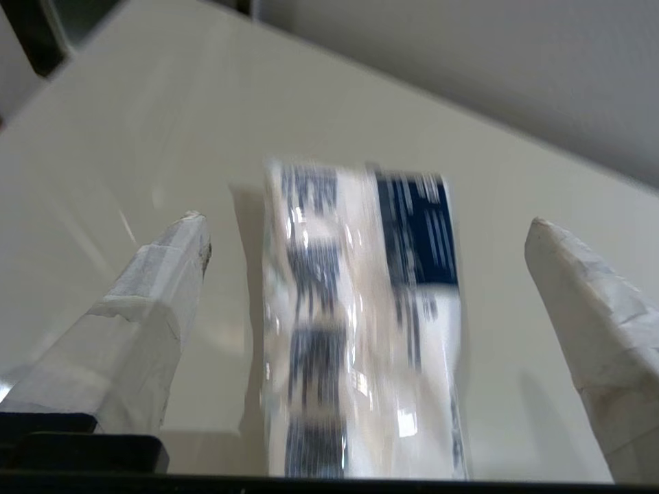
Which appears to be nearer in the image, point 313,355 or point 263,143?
point 313,355

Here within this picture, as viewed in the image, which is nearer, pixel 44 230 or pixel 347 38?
pixel 44 230

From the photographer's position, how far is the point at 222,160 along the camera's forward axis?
31.6 centimetres

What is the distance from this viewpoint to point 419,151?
1.144ft

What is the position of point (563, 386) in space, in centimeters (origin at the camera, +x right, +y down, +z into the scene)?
(15.0, 9.0, 28.4)

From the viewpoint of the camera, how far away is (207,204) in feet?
0.984

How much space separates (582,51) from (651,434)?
326 millimetres

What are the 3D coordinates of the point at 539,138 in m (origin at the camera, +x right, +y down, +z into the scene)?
(0.190, -0.097, 0.403)

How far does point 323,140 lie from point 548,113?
19.7cm

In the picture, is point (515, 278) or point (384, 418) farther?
point (515, 278)

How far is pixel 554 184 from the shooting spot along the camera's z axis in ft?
1.165

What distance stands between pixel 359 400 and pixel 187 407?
0.317 feet

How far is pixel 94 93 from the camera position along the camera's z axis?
1.059 feet

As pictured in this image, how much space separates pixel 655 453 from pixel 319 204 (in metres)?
0.195

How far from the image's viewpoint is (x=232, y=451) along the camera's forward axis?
238 mm

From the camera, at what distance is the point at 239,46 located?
36.7 cm

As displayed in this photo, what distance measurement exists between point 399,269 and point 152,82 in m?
0.238

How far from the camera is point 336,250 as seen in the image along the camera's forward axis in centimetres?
24.5

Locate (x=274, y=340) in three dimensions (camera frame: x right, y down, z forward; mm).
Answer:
(-29, 49, 235)

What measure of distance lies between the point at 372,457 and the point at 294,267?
0.103m

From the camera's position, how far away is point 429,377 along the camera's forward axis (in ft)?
0.736
